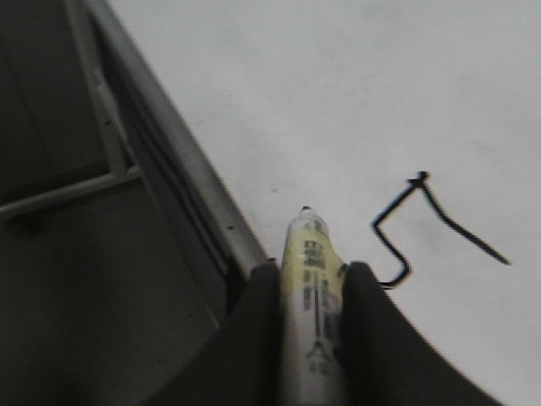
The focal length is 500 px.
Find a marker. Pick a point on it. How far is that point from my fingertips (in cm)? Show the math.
Where the fingertips would meet: at (317, 303), depth ≈ 11.7 cm
Marker: at (311, 382), depth ≈ 8.1 cm
Forward = object depth - fingertip depth = 8.1 - 11.7 = -3.6 cm
Right of the fingertips ≈ -0.1 cm
Down from the fingertips ≈ 0.3 cm
Total distance = √(forward² + right² + down²) = √((-3.6)² + (-0.1)² + 0.3²) = 3.6 cm
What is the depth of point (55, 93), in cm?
102.6
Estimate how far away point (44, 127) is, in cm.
109.6
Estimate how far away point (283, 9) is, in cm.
34.5
